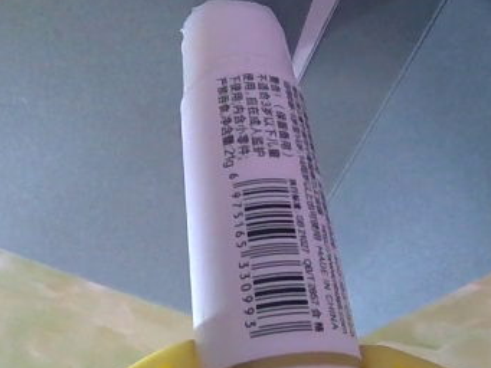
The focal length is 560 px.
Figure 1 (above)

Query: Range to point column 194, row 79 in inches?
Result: It's 4 inches away.
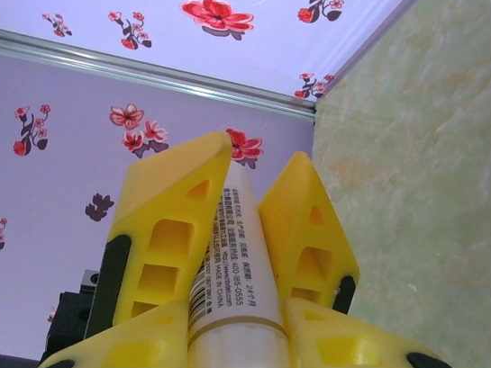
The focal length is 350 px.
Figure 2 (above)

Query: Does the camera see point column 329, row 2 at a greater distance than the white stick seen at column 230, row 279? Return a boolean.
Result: true
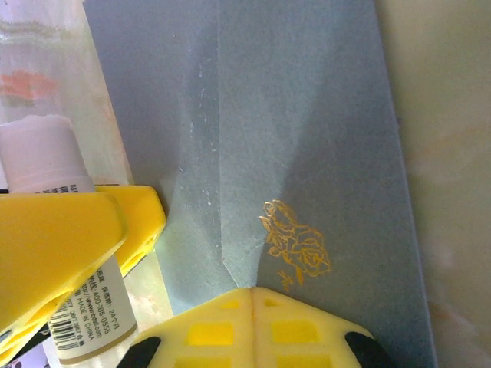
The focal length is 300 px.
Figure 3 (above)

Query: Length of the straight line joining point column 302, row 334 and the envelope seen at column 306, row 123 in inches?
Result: That's roughly 2 inches.
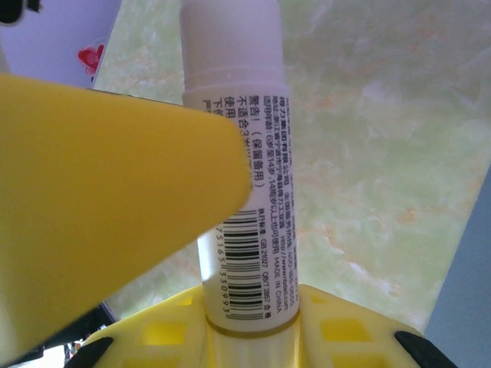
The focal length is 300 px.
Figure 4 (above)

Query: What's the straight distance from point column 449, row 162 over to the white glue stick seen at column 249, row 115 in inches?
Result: Somewhere around 8 inches.
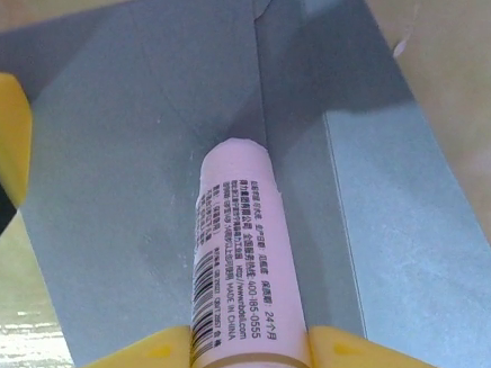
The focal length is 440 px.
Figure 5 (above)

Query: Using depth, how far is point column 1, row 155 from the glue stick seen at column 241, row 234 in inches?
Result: The distance is about 3 inches.
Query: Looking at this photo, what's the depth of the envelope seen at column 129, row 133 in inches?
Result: About 6 inches from the camera.
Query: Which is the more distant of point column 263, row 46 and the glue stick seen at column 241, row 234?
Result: I'd go with point column 263, row 46.
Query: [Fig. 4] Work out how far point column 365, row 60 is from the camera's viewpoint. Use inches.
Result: Point column 365, row 60 sits about 10 inches away.
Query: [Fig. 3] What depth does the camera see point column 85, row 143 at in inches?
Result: That's 6 inches.
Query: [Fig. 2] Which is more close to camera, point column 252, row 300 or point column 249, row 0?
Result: It looks like point column 252, row 300 is nearer.
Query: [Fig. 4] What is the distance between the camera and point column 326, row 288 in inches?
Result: It's 10 inches away.
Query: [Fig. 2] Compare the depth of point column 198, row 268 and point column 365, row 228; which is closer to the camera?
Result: Looks like point column 198, row 268.
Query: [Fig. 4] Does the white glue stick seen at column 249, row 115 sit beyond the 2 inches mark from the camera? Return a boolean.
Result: true
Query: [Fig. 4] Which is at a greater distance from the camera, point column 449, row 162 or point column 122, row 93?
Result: Point column 122, row 93.
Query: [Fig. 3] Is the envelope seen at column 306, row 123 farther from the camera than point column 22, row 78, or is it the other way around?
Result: Point column 22, row 78 is further.
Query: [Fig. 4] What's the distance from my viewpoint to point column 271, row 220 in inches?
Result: It's roughly 3 inches from the lens.
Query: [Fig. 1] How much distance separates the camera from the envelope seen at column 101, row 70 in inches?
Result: It's about 6 inches away.
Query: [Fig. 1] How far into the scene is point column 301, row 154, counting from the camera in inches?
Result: It's roughly 4 inches from the lens.
